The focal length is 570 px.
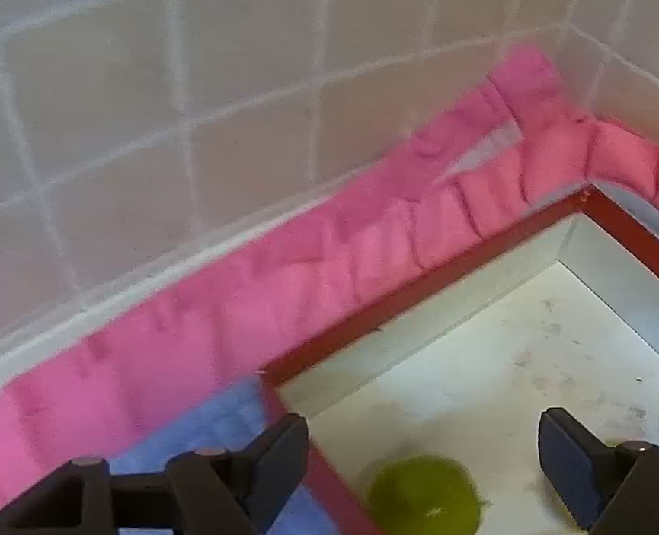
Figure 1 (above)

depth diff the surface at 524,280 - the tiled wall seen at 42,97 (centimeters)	13.3
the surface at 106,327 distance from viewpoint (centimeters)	28.0
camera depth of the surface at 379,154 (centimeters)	35.5
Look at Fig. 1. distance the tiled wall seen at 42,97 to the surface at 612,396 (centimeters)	32.0
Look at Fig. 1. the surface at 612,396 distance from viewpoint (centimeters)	28.5
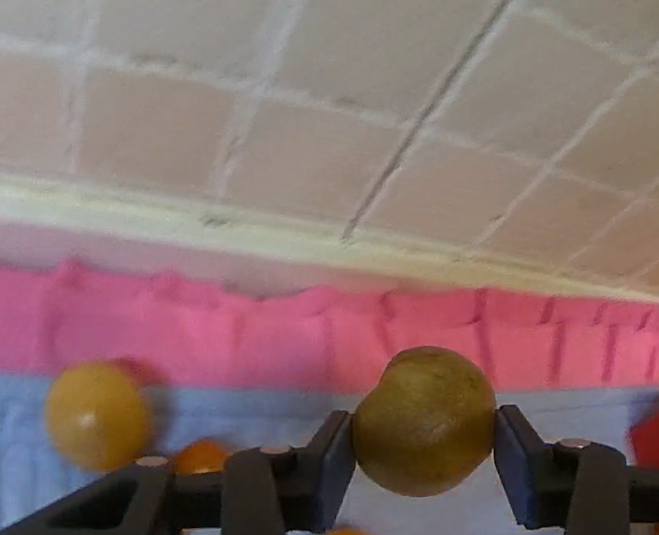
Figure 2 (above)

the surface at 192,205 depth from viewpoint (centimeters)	27.3
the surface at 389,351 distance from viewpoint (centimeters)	29.4
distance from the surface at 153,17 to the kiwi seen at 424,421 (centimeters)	16.5
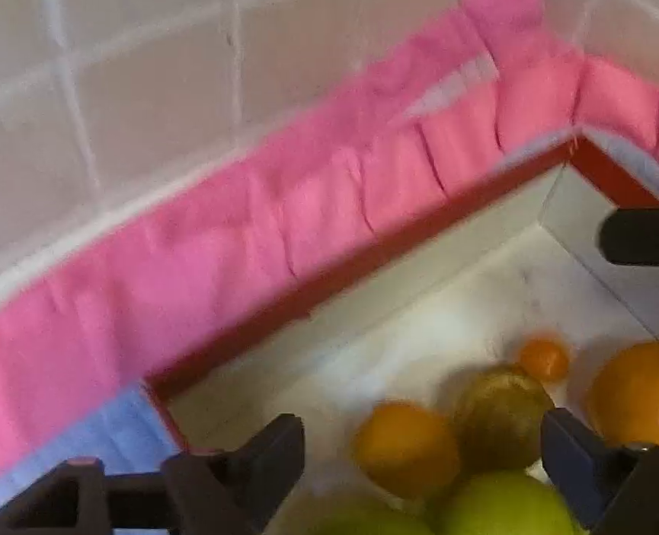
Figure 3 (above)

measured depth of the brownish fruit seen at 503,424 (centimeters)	19.1
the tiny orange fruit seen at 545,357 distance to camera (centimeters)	22.3
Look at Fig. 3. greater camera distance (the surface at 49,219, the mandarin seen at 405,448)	surface at 49,219
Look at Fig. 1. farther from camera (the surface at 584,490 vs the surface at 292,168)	surface at 292,168
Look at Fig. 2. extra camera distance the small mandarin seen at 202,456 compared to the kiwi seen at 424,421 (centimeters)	9.1
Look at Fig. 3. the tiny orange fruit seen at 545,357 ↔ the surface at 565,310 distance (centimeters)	5.0
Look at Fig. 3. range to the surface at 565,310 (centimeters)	26.2
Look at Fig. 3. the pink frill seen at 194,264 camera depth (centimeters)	24.3
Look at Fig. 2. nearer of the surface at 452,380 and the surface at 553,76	surface at 452,380
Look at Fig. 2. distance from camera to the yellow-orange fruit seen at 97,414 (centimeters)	19.5
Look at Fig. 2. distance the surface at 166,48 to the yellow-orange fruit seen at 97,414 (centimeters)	13.8
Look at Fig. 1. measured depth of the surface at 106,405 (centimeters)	26.1
